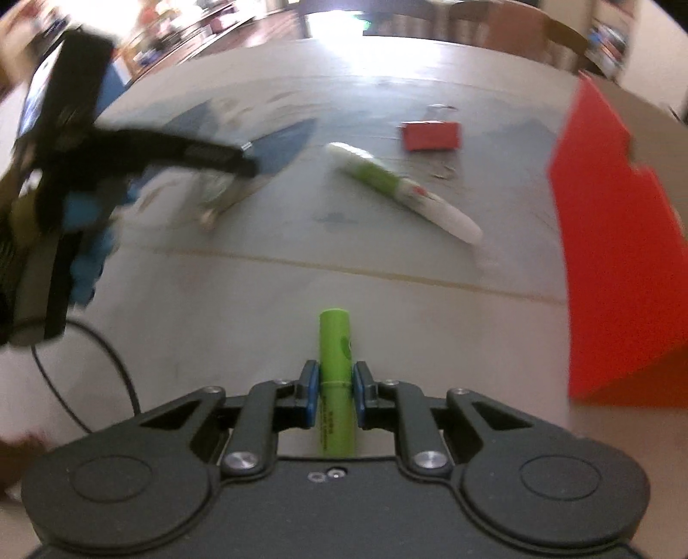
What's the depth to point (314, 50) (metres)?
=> 0.416 metres or so.
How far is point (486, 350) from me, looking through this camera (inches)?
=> It's 7.0 inches away.
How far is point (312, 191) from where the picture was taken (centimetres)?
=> It's roughly 25.5 centimetres from the lens.
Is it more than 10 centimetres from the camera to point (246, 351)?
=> Yes.
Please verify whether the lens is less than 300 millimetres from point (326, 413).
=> Yes.
